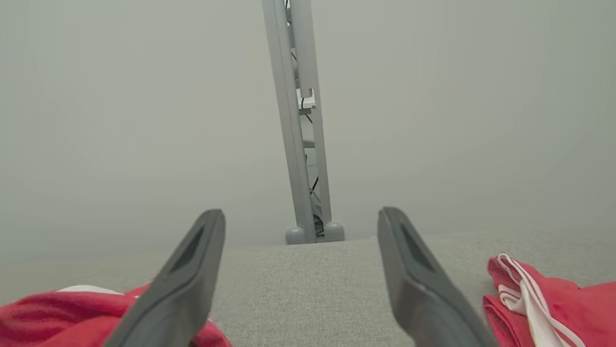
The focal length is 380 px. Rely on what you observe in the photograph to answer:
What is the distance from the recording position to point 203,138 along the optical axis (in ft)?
2.21

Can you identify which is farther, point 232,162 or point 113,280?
point 232,162

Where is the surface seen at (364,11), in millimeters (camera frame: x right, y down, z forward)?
(87, -254, 603)

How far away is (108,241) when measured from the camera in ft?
2.45

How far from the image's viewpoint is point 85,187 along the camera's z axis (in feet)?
2.32

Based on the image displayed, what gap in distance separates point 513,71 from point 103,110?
694mm

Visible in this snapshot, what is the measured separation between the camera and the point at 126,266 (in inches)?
17.13

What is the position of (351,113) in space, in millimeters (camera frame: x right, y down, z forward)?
(73, -103, 663)

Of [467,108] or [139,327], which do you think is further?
[467,108]

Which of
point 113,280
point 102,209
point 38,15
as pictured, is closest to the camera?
point 113,280

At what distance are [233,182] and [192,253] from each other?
24.60 inches

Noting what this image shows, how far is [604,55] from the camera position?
609mm

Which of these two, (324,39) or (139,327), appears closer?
(139,327)

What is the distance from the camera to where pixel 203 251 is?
8.6 cm

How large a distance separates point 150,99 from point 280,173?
26.1 centimetres

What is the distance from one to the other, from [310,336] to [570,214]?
648 mm

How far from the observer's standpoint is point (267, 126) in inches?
26.33

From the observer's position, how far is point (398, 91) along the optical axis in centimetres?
64.5

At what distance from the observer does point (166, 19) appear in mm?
609

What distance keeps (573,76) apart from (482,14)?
0.18 m

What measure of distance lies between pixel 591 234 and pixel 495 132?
0.945 ft

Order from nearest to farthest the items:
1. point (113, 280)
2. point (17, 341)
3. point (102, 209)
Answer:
1. point (17, 341)
2. point (113, 280)
3. point (102, 209)

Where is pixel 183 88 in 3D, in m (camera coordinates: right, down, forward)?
(-0.213, -0.146, 0.646)
